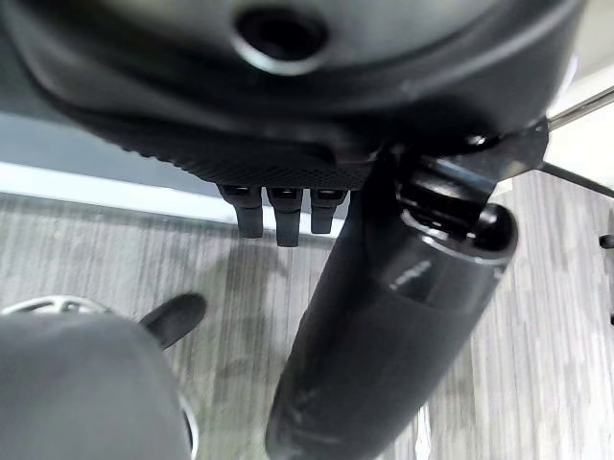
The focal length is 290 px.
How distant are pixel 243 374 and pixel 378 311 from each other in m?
0.627

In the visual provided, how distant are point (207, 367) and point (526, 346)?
96.7 centimetres

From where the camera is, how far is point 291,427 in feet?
0.309

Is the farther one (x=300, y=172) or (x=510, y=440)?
(x=510, y=440)

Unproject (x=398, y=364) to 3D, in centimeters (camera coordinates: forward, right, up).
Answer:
(7.7, 2.1, -3.3)

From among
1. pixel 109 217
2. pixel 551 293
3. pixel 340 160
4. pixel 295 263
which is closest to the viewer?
pixel 340 160

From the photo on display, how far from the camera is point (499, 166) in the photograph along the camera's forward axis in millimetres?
62

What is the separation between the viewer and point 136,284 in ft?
1.853

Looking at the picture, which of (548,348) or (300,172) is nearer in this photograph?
(300,172)

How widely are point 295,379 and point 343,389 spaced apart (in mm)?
18

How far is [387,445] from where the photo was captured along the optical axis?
0.298 ft

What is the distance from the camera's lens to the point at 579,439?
3.196ft

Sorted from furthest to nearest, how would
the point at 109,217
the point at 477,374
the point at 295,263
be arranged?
the point at 477,374 → the point at 295,263 → the point at 109,217

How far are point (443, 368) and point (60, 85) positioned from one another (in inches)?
4.09

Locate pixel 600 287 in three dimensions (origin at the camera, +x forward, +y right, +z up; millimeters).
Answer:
(1162, 1126, -187)

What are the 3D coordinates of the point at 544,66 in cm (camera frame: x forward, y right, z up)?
(4.8, 3.8, 2.9)

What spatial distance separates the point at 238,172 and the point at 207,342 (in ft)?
1.985

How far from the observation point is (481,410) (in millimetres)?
832

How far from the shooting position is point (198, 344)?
0.590 m

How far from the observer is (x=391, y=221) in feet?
0.218

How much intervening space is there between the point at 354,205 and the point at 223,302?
1.972ft

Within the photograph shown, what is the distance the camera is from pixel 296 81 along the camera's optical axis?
52mm

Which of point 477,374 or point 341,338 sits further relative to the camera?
point 477,374
